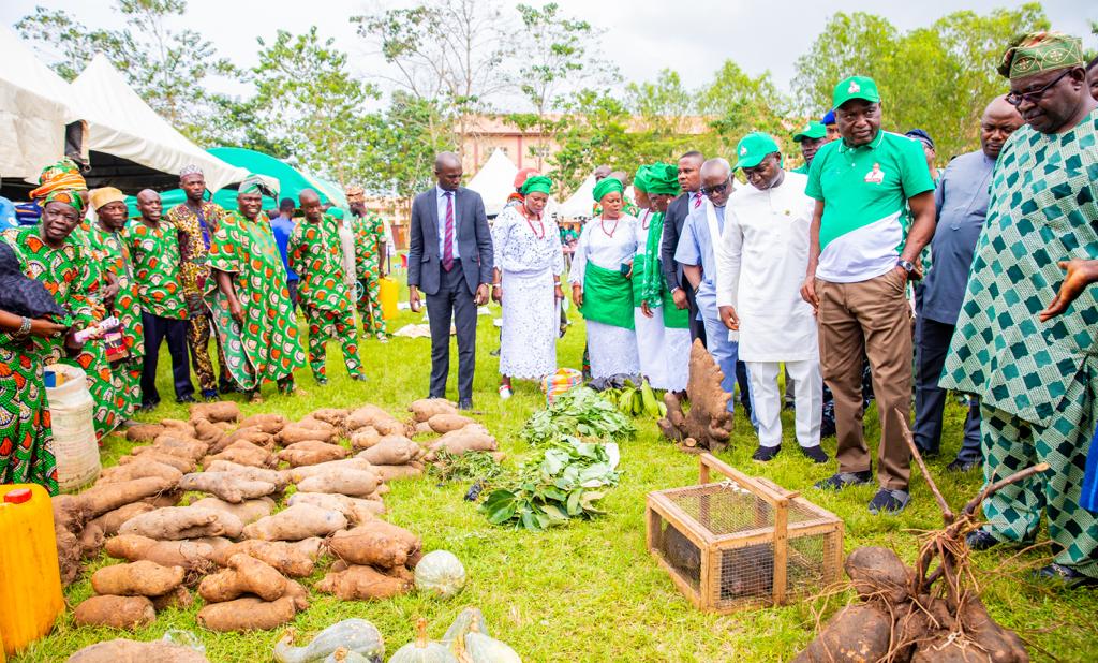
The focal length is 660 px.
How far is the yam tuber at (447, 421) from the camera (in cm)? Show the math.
Endpoints: (431, 429), (470, 417)
Physical size ≈ 32.0 cm
Size in the image = √((470 - 431)² + (429 - 417)²) = 41 px
Distance from the camera = focal length · physical size / size in the image = 660 · 32.0 / 41 = 515.1 cm
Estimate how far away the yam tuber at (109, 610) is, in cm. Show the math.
Endpoints: (74, 610), (155, 614)
Physical size ≈ 34.4 cm
Size in the image = √((155 - 74)² + (614 - 610)²) = 81 px
Distance from the camera = focal length · physical size / size in the image = 660 · 34.4 / 81 = 280.3 cm
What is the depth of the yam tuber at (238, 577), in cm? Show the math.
Endpoints: (198, 586), (288, 583)
Physical size ≈ 39.0 cm
Size in the image = √((288 - 198)² + (586 - 583)²) = 90 px
Distance from the camera = focal length · physical size / size in the image = 660 · 39.0 / 90 = 286.0 cm
